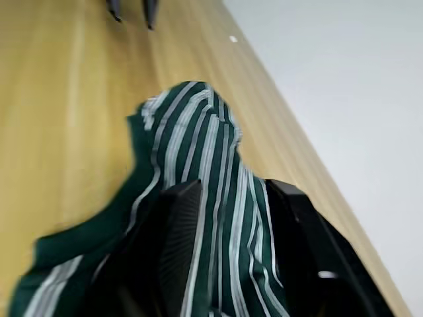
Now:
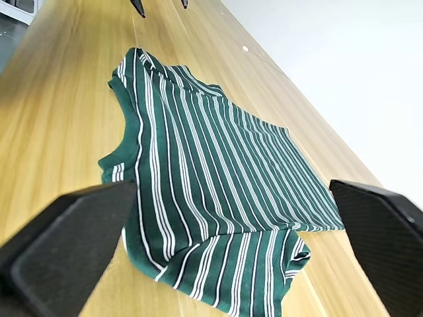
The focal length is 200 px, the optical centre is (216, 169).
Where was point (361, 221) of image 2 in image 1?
on the gripper
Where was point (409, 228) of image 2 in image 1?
on the gripper
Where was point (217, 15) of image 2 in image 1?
out of view
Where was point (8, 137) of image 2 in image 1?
out of view
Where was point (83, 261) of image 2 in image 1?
on the gripper
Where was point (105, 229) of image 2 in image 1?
on the gripper
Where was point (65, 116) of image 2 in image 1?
out of view
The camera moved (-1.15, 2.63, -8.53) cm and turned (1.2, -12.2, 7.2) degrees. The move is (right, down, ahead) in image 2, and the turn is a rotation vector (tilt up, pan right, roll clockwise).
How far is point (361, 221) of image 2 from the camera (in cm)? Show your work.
Same point in image 1: it moves with the camera, so can't triangulate
Depth by eye ≈ 7.3 cm
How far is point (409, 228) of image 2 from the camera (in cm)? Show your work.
Same point in image 1: it moves with the camera, so can't triangulate
Depth by eye ≈ 5.2 cm
